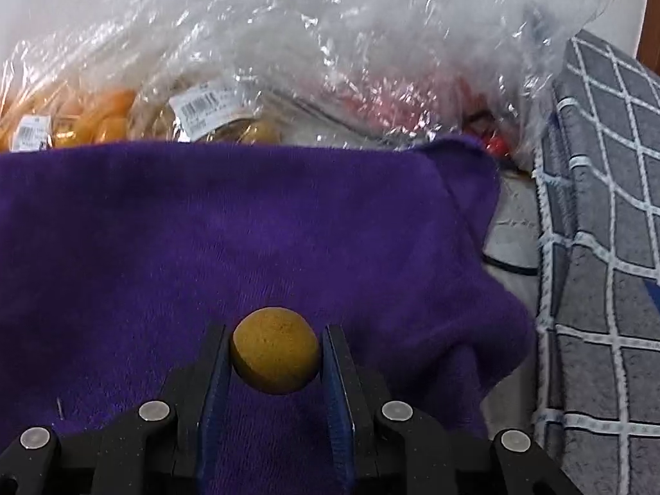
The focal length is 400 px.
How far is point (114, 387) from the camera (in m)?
0.145
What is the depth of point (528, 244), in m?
0.186
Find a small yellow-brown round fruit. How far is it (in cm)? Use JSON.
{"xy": [276, 356], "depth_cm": 10.2}
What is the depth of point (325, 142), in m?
0.226
